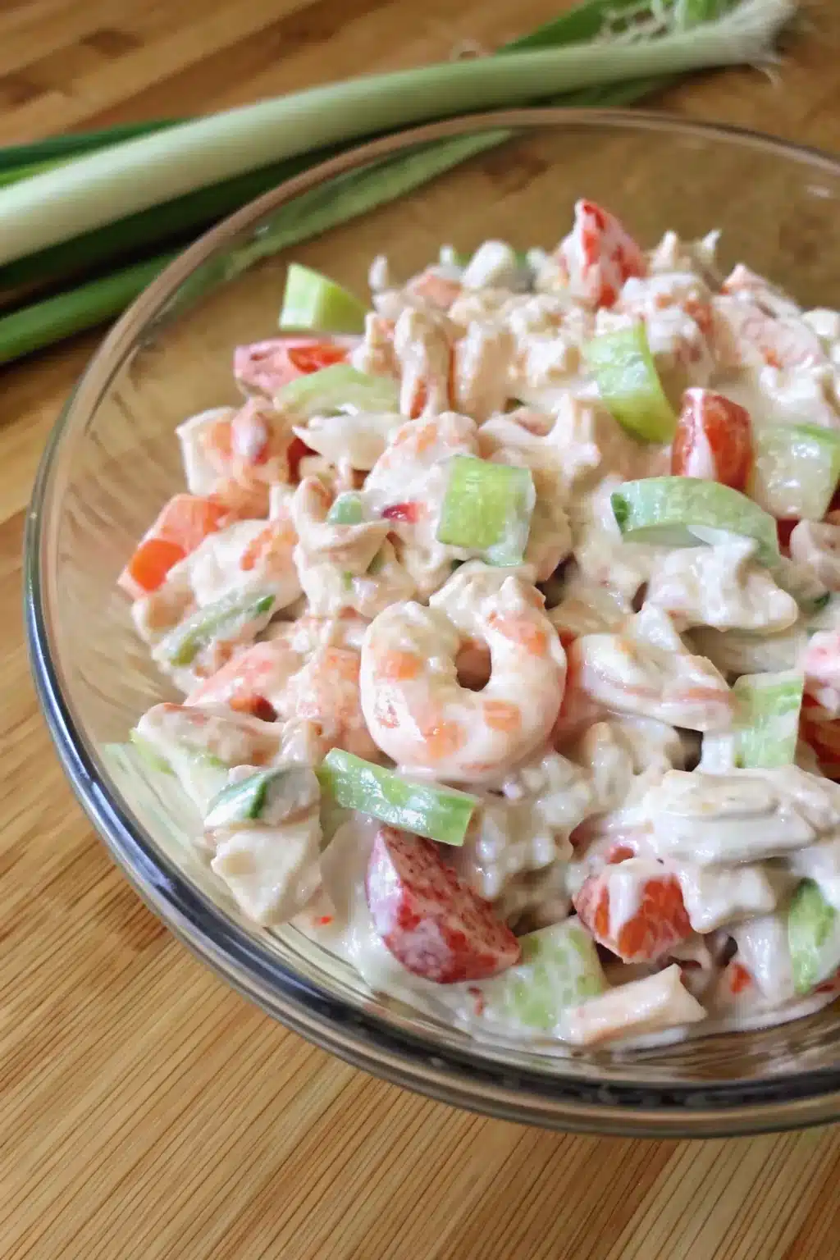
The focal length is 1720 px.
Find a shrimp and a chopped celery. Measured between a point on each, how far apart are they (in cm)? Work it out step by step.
Shrimp: pixel (435, 689), depth ≈ 30.7 cm
Chopped celery: pixel (691, 514), depth ≈ 32.8 cm
Offset in the image plane ≈ 5.9 cm
Depth offset = 32.8 − 30.7 = 2.1 cm
Distance = √(offset in the image plane² + depth offset²) = √(5.9² + 2.1²) = 6.3 cm
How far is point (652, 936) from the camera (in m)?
0.30
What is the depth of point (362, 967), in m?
0.30
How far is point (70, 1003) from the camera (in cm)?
33.3
